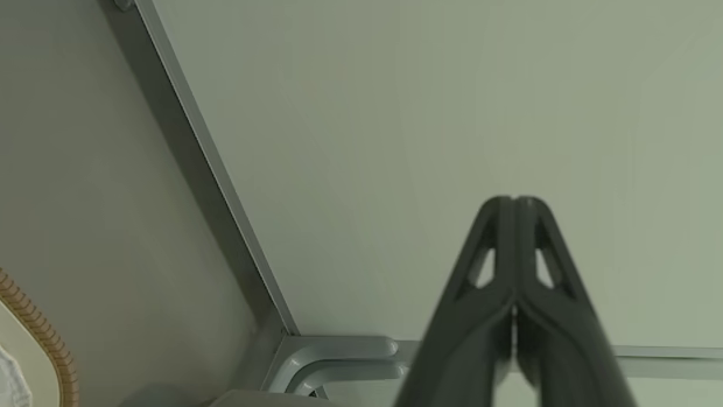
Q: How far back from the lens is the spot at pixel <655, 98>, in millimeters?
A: Around 541 millimeters.
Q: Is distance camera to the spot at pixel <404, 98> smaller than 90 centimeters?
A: Yes
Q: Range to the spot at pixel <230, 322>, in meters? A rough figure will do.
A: Close to 0.93 meters.
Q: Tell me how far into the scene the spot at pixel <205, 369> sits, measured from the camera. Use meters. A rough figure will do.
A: Roughly 0.88 meters from the viewpoint.
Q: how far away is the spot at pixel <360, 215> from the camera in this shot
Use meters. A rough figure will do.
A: The camera is 0.77 meters from the spot at pixel <360, 215>.
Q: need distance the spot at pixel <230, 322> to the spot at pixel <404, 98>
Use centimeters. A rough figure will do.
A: Looks like 48 centimeters.
